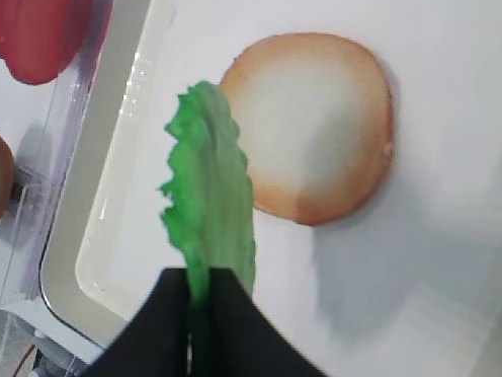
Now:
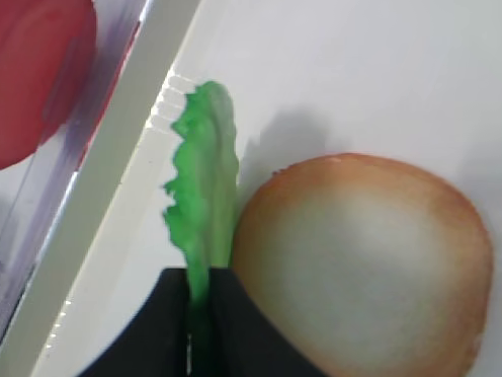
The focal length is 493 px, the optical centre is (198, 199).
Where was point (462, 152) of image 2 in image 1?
[366, 20]
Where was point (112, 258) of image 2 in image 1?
[127, 155]
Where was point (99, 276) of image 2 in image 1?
[118, 170]
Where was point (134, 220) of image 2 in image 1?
[139, 121]
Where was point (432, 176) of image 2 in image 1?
[344, 39]
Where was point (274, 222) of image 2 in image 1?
[239, 93]
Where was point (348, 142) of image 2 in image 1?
[288, 29]
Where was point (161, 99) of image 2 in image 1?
[148, 23]
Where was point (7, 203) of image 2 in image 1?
[40, 128]
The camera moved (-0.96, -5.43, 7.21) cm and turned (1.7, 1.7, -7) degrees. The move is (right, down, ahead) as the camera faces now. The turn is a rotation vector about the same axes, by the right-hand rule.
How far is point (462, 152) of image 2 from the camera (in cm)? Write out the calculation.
Match in image 1: (366, 20)
Lens distortion: small
Corrected for the turn = (366, 20) rotated by (-1.7, -1.7, 7) degrees = (368, 58)
Disparity in x = 368 − 462 = -94 px
Pixels from centre = 368 − 198 = 170 px
Depth = (focal length × move right − pixels from centre × move ahead) ÷ disparity = (493 × (-0.96) − 170 × 7.21) ÷ (-94) = (-473.28 − 1225.7) ÷ (-94) = -1698.98 ÷ (-94) = 18.1 cm
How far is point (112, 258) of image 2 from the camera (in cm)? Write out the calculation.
Match in image 1: (127, 155)
Lens distortion: small
Corrected for the turn = (127, 155) rotated by (-1.7, -1.7, 7) degrees = (117, 160)
Disparity in y = 160 − 258 = -98 px
Pixels from centre = 160 − 199 = -39 px
Depth = (focal length × move down − pixels from centre × move ahead) ÷ disparity = (493 × (-5.43) − (-39) × 7.21) ÷ (-98) = (-2676.99 − (-281.19)) ÷ (-98) = -2395.8 ÷ (-98) = 24.4 cm
